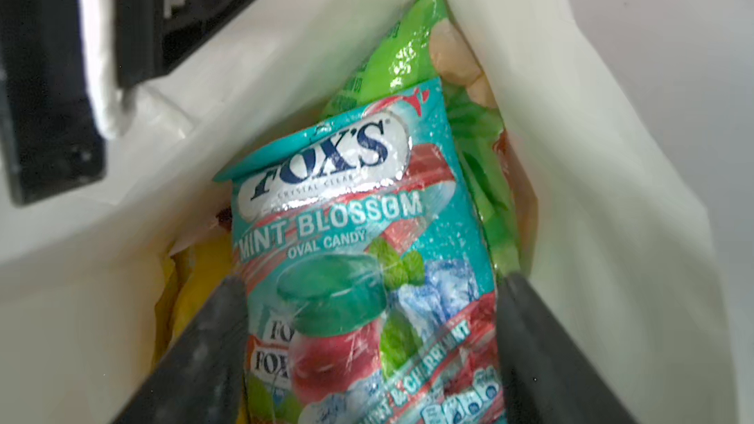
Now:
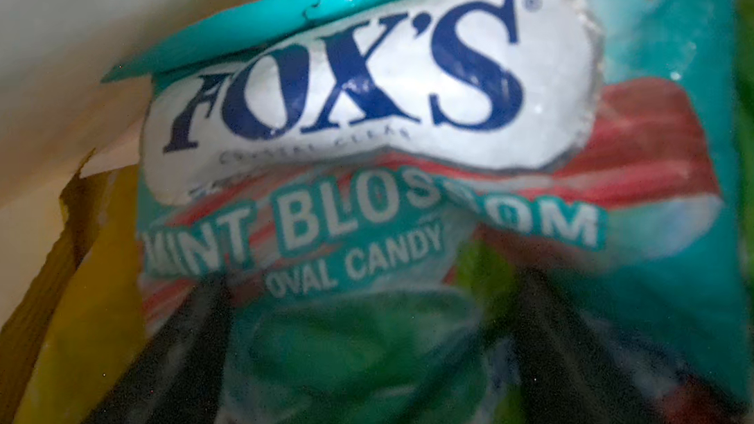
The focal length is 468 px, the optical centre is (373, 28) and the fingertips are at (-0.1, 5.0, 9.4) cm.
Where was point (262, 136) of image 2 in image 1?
[297, 182]
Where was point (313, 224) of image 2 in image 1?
[312, 227]
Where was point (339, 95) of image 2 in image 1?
[326, 162]
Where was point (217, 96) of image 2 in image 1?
[277, 171]
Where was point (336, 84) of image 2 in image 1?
[325, 158]
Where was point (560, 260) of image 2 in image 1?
[410, 228]
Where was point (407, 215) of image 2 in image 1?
[351, 226]
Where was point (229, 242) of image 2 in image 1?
[275, 236]
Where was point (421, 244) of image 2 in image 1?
[355, 237]
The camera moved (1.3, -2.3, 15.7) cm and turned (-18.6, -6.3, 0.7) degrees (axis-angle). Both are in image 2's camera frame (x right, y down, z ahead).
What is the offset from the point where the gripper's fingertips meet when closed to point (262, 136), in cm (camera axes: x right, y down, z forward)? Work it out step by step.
In image 1: (297, 182)
Lens distortion: small, but non-square pixels can throw off triangulation
Estimated depth ~ 7.9 cm
Right of the camera = (x - centre x) * depth / focal length = (262 - 373) * 7.9 / 468 = -1.9 cm
Down from the camera = (y - centre y) * depth / focal length = (136 - 28) * 7.9 / 468 = 1.8 cm
Offset = (right, down, depth) - fingertips = (-1.9, 1.8, 7.9) - (-0.1, 5.0, 9.4) = (-1.8, -3.2, -1.5) cm
Is that point where the fingertips would close? no
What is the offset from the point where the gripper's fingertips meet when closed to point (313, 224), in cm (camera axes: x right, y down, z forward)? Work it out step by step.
In image 1: (312, 227)
Lens distortion: small, but non-square pixels can throw off triangulation
Estimated depth ~ 8.0 cm
Right of the camera ~ -1.0 cm
Down from the camera ~ 3.1 cm
Offset = (right, down, depth) - fingertips = (-1.0, 3.1, 8.0) - (-0.1, 5.0, 9.4) = (-0.9, -1.9, -1.4) cm
Is that point where the fingertips would close? no
